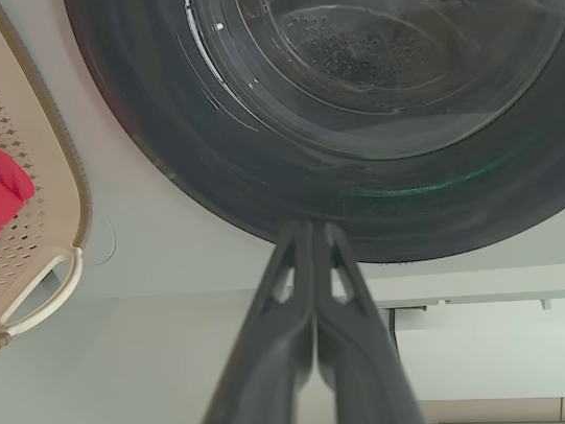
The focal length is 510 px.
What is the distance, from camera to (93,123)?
49.3 cm

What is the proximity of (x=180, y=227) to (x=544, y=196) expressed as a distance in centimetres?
35.6

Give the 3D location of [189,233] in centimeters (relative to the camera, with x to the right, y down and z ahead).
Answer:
(-9.9, 2.3, 55.8)

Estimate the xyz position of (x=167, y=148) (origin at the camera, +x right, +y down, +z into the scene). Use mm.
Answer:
(-95, -53, 430)

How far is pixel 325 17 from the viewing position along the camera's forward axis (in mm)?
441

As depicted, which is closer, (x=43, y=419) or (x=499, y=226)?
(x=499, y=226)

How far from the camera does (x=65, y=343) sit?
2.441 ft

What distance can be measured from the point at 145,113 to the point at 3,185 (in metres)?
0.150

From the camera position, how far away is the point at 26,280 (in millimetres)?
478

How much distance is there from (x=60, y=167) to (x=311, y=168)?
0.239 meters

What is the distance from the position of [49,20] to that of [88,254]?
0.270 meters

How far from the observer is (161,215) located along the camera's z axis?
21.67 inches

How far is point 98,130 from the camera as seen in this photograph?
0.497m

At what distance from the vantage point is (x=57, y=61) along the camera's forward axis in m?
0.458

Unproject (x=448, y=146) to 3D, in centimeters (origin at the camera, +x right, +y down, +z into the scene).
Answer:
(14.7, -5.8, 44.4)

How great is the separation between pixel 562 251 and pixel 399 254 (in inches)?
6.93

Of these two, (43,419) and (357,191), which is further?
(43,419)

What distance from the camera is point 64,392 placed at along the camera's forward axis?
74.3 cm

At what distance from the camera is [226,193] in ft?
1.481

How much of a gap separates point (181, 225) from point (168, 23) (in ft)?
0.736
